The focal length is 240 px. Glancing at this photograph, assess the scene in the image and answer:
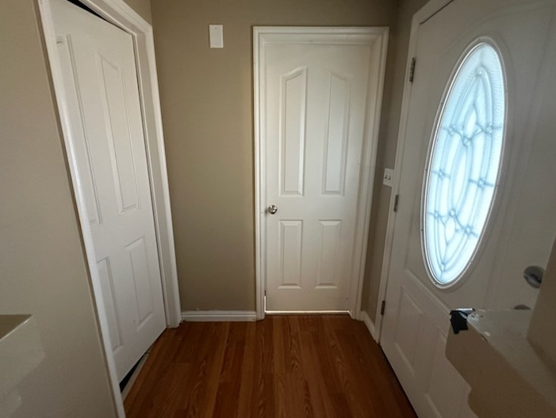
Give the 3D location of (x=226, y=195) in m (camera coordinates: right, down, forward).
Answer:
(-0.37, -0.10, 1.73)

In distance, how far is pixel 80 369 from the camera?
945mm

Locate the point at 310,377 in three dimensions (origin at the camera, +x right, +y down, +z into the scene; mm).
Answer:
(197, 1032, 1563)

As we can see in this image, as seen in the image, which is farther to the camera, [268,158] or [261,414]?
[268,158]

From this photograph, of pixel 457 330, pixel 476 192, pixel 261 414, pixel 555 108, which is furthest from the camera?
pixel 261 414

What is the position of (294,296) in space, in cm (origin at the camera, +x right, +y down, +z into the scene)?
(13, 70, 204)

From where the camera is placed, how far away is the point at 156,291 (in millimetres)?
1753

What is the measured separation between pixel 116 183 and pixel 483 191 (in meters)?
1.69

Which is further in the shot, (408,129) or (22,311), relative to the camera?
(408,129)

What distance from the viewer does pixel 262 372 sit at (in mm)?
1580

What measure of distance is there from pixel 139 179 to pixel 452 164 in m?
1.68

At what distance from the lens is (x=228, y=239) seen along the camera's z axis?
1.83 meters

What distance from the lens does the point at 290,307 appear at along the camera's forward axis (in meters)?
2.07

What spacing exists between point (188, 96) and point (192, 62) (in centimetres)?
20

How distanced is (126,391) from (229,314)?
30.3 inches

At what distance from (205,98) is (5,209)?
3.88 ft

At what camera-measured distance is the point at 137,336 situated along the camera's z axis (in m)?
1.58

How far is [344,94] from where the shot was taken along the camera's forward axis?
1621 millimetres

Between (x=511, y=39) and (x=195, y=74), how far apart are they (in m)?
1.50

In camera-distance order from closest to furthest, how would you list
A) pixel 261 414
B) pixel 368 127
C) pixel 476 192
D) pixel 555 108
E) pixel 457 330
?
pixel 457 330 → pixel 555 108 → pixel 476 192 → pixel 261 414 → pixel 368 127

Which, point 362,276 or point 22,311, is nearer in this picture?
point 22,311

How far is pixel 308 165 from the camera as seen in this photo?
5.73 feet

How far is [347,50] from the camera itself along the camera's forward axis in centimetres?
155
